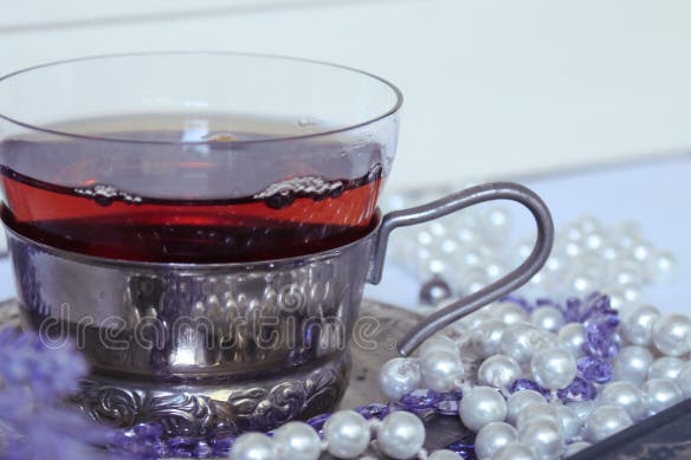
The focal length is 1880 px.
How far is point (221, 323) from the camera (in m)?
0.35
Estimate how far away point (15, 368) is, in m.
0.29
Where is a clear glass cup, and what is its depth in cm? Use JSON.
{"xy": [191, 153], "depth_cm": 34.0}
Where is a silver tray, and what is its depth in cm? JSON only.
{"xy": [352, 397], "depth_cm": 38.3}
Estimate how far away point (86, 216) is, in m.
0.35
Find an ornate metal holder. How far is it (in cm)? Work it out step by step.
Pixel: (232, 325)
Opposite edges: (47, 344), (544, 259)
Size in pixels = √((544 - 47)² + (344 - 259)²) = 504 px
Physical size ≈ 9.6 cm
Depth = focal length · physical size / size in pixels = 1880 · 9.6 / 504 = 35.8 cm
